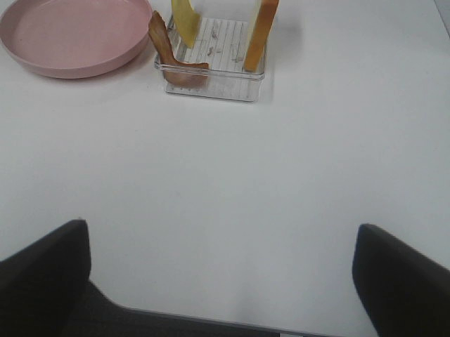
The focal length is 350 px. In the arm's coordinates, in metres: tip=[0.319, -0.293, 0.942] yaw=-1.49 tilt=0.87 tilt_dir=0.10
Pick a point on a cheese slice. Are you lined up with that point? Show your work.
Cheese slice: pixel (260, 26)
Going straight down, the gripper lands at: (225, 310)
Error right in the image ≈ 0.043 m
Error up in the image ≈ 0.307 m
Image right, in the arm's axes = (cos(yaw), sin(yaw)) = (cos(-1.49), sin(-1.49)) = (0.081, -0.997)
Image up, in the arm's axes = (-sin(yaw), cos(yaw)) = (0.997, 0.081)
Move = error right · image right + error up · image up = 0.043 · (0.081, -0.997) + 0.307 · (0.997, 0.081) = (0.310, -0.018) m
Target = tip + move = (0.319, -0.293) + (0.310, -0.018) = (0.629, -0.311) m
Distance to move = √(0.310² + (-0.018)²) = 0.311 m
Lined up (within 0.02 m)? 0.311 ≥ 0.02, so no
